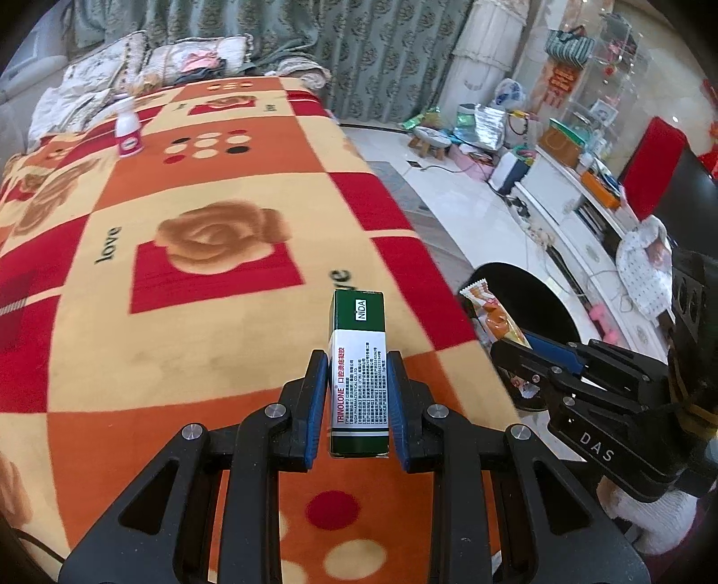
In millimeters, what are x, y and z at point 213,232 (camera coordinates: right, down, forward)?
(-139, -60, 242)

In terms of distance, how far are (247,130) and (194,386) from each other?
427mm

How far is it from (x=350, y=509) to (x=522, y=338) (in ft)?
0.49

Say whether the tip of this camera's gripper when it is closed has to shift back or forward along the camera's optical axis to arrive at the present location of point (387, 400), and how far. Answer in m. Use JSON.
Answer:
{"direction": "back", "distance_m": 0.032}

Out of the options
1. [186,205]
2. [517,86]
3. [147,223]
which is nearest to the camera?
[147,223]

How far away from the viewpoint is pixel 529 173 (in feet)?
4.47

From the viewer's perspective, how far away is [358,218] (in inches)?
11.63

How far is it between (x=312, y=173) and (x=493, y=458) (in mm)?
355

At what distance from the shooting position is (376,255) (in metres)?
0.27

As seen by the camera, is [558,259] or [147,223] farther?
[558,259]

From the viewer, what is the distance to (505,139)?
152.9 cm

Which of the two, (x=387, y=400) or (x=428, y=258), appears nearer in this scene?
(x=387, y=400)

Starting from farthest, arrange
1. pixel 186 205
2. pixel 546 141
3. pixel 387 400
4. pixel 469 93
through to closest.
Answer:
1. pixel 469 93
2. pixel 546 141
3. pixel 186 205
4. pixel 387 400

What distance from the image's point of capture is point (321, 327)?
0.679ft

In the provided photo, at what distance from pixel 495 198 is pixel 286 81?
1421 millimetres

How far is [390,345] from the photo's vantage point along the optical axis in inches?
8.24

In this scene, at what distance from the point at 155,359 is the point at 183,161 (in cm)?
30.2

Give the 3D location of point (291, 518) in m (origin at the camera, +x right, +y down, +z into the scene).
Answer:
(-0.038, 0.134, 0.122)

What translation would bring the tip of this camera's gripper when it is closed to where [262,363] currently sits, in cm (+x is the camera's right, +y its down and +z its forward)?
(-6.4, 1.3, 5.0)

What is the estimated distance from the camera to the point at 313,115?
489 millimetres

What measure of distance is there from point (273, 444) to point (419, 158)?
1.86 m

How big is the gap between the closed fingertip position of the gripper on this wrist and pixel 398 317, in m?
0.10

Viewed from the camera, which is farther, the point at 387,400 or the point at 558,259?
the point at 558,259

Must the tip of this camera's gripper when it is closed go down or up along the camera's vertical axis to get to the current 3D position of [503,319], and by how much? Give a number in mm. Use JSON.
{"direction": "up", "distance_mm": 20}

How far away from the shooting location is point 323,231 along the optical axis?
0.27 m

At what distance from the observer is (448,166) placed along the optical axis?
165.4 centimetres

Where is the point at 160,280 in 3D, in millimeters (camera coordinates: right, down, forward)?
(-170, -12, 198)
